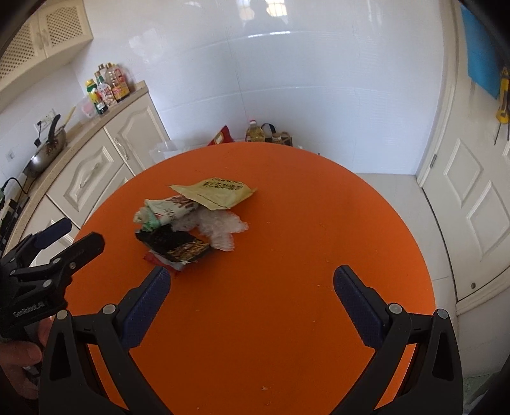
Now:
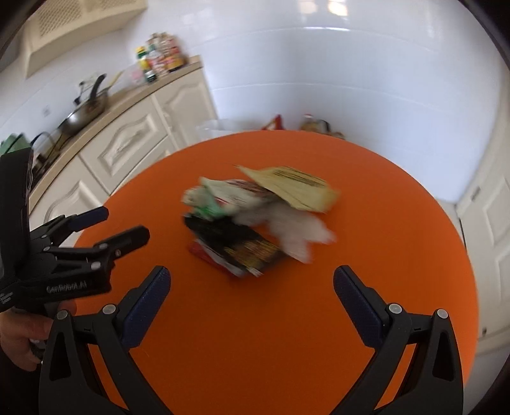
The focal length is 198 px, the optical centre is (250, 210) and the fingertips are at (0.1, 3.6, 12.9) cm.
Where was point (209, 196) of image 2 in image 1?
[151, 213]
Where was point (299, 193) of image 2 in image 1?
[218, 197]
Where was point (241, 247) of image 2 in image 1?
[180, 248]
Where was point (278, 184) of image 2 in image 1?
[201, 193]
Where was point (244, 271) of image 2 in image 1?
[183, 265]
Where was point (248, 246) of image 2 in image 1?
[186, 247]
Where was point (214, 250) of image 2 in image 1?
[160, 254]
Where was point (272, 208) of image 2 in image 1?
[198, 214]
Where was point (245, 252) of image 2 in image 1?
[183, 251]
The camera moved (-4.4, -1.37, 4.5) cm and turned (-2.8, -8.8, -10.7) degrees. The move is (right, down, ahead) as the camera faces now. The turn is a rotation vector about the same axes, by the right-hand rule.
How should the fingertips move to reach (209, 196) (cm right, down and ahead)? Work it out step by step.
In image 1: (151, 213)
Lens distortion: too large to triangulate
Estimated depth: about 17.8 cm
Right of the camera = (x - centre x) * depth / focal length = (209 - 250) * 17.8 / 198 = -3.7 cm
Down from the camera = (y - centre y) * depth / focal length = (196 - 210) * 17.8 / 198 = -1.3 cm
From the fingertips = (right, down, depth) - fingertips = (-3.7, -1.3, 17.8) - (0.1, 3.6, 12.9) = (-3.8, -4.9, 4.9) cm
Between the fingers? no
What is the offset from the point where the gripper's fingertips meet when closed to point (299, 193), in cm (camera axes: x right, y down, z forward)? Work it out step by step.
In image 1: (218, 197)
Lens distortion: small
With the camera's turn undone = (218, 197) rotated by (2.8, 8.8, 10.7) degrees = (252, 185)
Disparity in x = 252 - 299 = -47 px
Pixels from centre = 252 - 250 = 2 px
Depth = (focal length * move right - pixels from centre * move ahead) / disparity = (198 * (-4.4) - 2 * 4.5) / (-47) = (-871.2 - 9) / (-47) = -880.2 / (-47) = 18.7 cm
Right of the camera = (x - centre x) * depth / focal length = (299 - 250) * 18.7 / 198 = 4.6 cm
Down from the camera = (y - centre y) * depth / focal length = (193 - 210) * 18.7 / 198 = -1.6 cm
From the fingertips = (right, down, depth) - fingertips = (4.6, -1.6, 18.7) - (0.1, 3.6, 12.9) = (4.5, -5.2, 5.8) cm
Between the fingers? no
